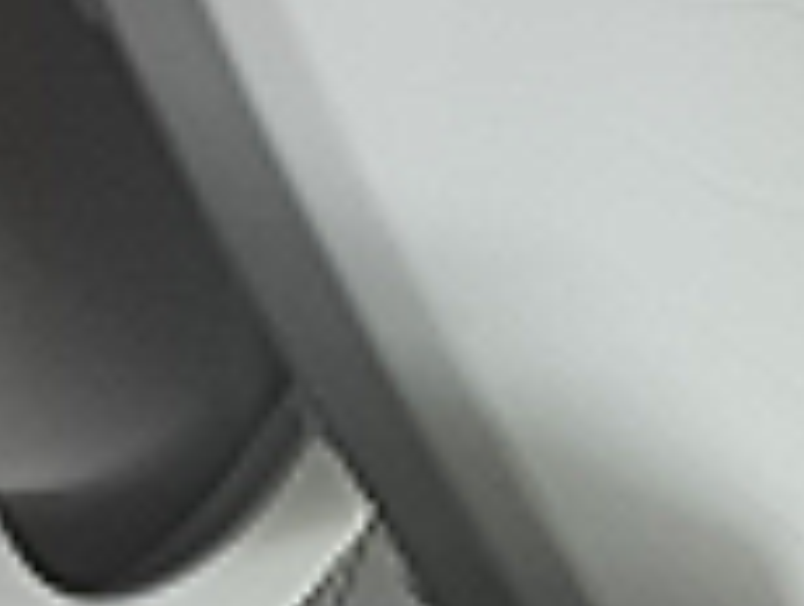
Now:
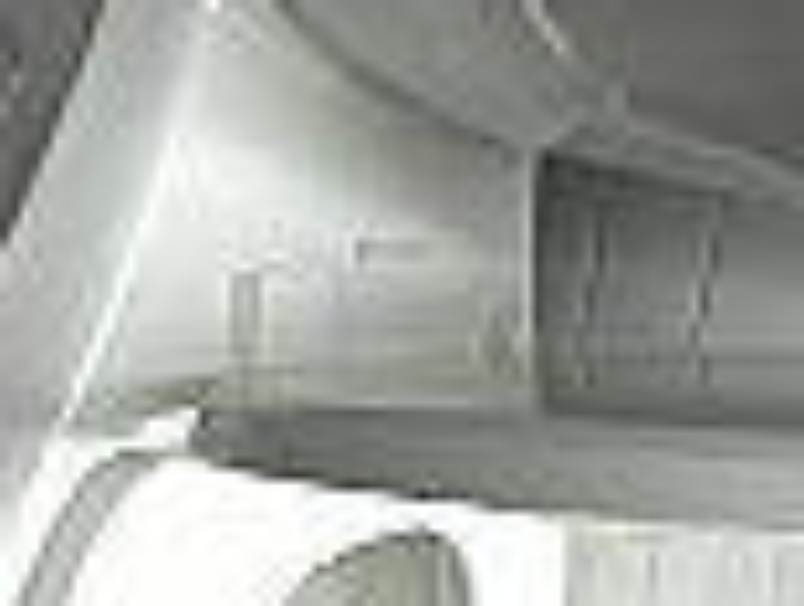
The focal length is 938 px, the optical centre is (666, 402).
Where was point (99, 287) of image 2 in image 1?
out of view
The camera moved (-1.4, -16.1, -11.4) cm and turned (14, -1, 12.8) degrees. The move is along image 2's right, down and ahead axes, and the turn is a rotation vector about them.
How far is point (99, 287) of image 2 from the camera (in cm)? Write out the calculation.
Same point in image 1: out of view, so can't triangulate
Estimated depth: about 31.2 cm
